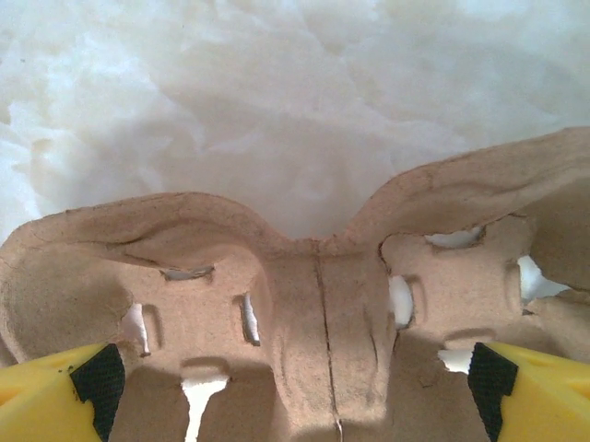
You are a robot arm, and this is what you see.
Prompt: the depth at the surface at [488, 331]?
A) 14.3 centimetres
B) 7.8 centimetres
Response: A

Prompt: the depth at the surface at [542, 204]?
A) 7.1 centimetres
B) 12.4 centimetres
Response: B

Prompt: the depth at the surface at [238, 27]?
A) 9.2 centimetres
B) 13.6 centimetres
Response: B

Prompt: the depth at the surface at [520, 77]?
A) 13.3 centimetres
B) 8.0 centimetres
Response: A

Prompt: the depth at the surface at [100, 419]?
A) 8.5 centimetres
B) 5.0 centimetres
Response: A

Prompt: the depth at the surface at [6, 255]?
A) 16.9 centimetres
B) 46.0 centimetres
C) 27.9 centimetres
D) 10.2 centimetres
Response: D

